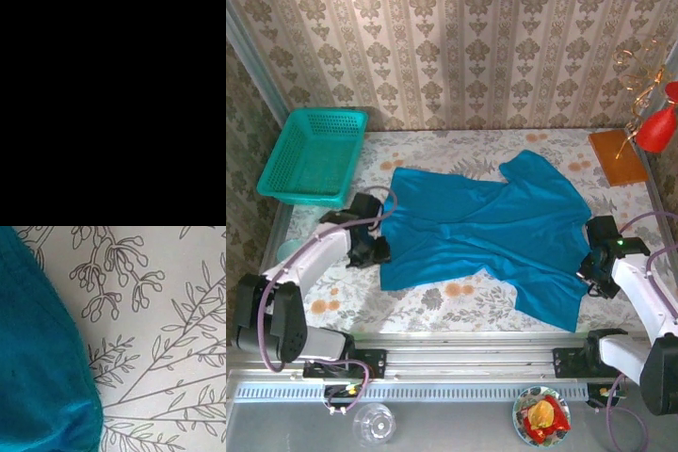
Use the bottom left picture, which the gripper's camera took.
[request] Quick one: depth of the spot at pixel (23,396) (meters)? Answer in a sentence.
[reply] In camera coordinates, the spot at pixel (23,396) has a depth of 0.135 meters.
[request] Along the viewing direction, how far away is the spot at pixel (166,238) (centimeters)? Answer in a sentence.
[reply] The spot at pixel (166,238) appears at a camera distance of 13.4 centimeters.
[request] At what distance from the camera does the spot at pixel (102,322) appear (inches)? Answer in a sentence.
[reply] From the viewpoint of this photo, the spot at pixel (102,322) is 5.5 inches away.
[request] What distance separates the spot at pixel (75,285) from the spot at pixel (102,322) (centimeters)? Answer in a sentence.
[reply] In the real scene, the spot at pixel (75,285) and the spot at pixel (102,322) are separated by 1.6 centimeters, point to point.
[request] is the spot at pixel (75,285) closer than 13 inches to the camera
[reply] yes
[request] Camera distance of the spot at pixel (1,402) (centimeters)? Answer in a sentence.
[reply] The spot at pixel (1,402) lies at roughly 13.4 centimeters from the camera.
